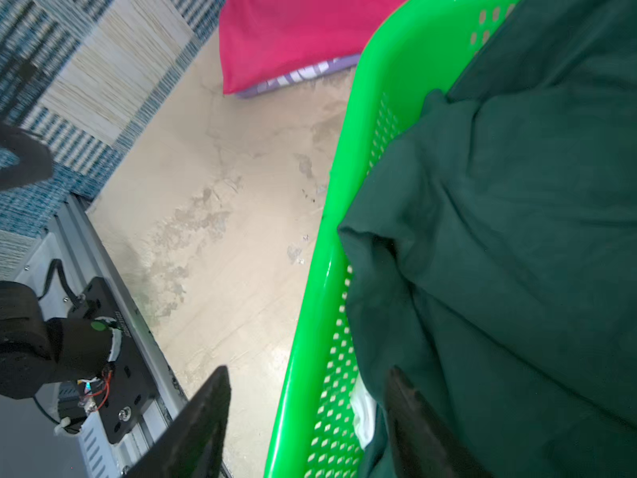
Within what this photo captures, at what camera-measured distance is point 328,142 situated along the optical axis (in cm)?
29.0

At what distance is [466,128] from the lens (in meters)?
0.178

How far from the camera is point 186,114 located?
403 millimetres

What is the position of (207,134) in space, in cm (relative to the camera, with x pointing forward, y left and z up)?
(36.9, 15.6, 13.8)

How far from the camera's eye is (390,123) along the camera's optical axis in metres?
0.197

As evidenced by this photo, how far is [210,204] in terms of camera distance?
32.9cm

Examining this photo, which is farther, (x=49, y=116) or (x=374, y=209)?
(x=49, y=116)

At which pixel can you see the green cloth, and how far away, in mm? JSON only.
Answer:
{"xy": [530, 247], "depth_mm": 149}

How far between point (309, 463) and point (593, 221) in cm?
18.5

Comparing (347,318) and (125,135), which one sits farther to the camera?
(125,135)

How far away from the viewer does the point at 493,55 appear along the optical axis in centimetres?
18.6

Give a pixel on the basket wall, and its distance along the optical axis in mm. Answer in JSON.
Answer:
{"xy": [327, 315], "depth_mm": 148}

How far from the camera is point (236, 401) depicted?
0.245 metres

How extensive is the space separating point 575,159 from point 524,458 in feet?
0.474

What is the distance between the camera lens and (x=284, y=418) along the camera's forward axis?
13.8 cm

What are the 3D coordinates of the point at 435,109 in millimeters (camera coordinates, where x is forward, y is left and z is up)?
(186, -79, 83)

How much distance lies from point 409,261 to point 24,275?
2.060 feet

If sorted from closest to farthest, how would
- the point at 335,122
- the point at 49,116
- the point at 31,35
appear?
the point at 335,122, the point at 31,35, the point at 49,116

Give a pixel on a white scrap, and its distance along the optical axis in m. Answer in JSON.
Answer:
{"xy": [363, 413], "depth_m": 0.161}

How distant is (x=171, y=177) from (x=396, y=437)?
1.296ft
